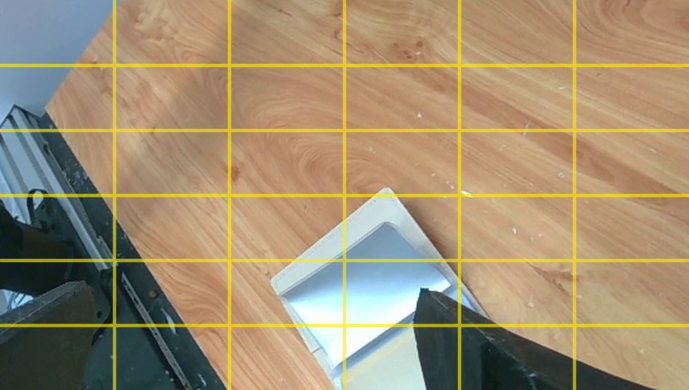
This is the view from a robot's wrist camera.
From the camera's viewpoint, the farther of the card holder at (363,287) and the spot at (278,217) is the spot at (278,217).
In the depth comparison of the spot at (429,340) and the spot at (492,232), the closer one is the spot at (429,340).
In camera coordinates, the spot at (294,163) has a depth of forty-three centimetres.
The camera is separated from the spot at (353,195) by thirty-nine centimetres.
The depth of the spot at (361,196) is thirty-nine centimetres.
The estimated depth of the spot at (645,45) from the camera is thirty-four centimetres.
